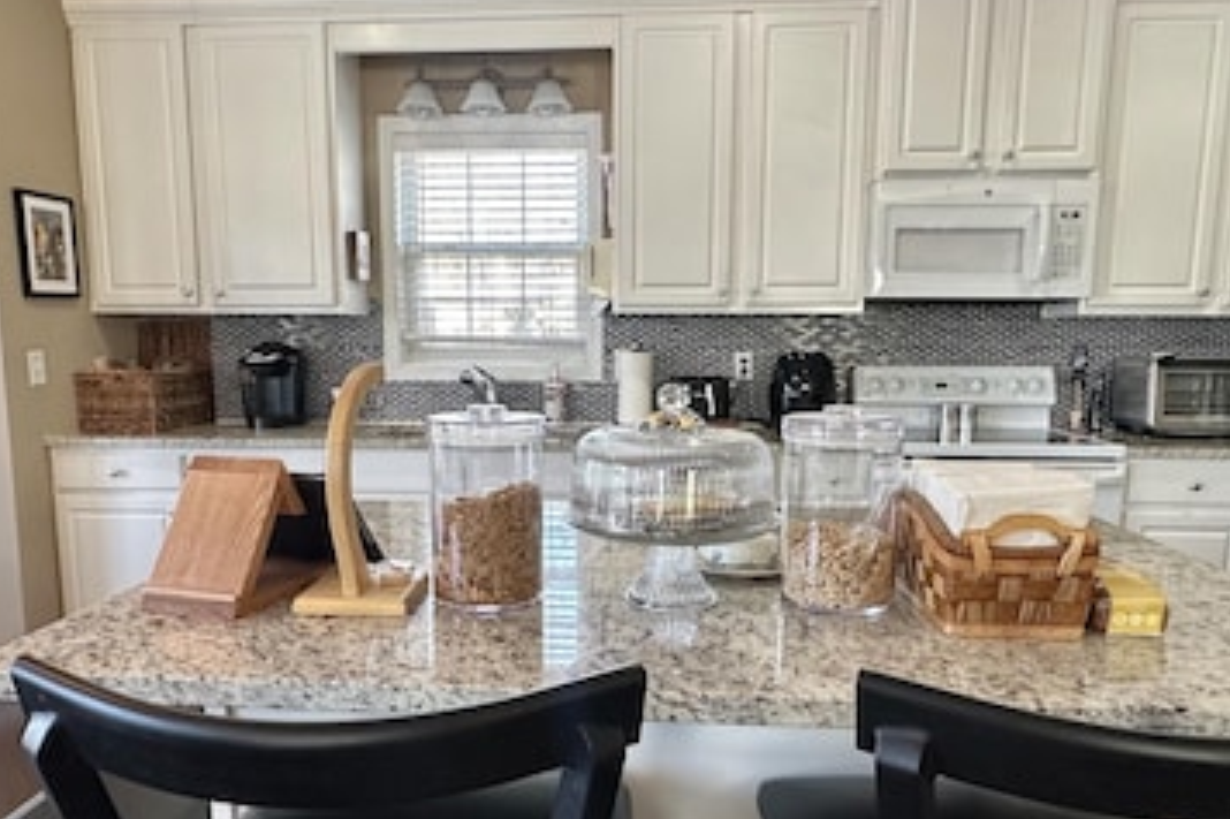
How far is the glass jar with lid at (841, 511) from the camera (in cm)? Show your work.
Edges: (843, 406), (839, 614)
Physical span: about 26.5 cm
Span in pixels = sqrt((843 - 839)^2 + (614 - 406)^2) = 208 px
Focal length: about 950 px
Depth = focal length * physical span / span in pixels = 950 * 26.5 / 208 = 121.0 cm
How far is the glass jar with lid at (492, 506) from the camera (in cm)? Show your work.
Edges: (485, 403), (485, 611)
Physical span: about 26.1 cm
Span in pixels = 611 - 403 = 208 px
Depth = focal length * physical span / span in pixels = 950 * 26.1 / 208 = 119.2 cm
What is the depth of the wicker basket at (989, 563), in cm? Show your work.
Edges: (899, 557), (1098, 591)
Physical span: about 23.2 cm
Span in pixels = sqrt((1098 - 899)^2 + (591 - 557)^2) = 202 px
Depth = focal length * physical span / span in pixels = 950 * 23.2 / 202 = 109.1 cm
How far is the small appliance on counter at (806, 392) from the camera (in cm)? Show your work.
Edges: (781, 353), (781, 424)
Physical span: about 27.7 cm
Span in pixels = 424 - 353 = 71 px
Depth = focal length * physical span / span in pixels = 950 * 27.7 / 71 = 370.6 cm
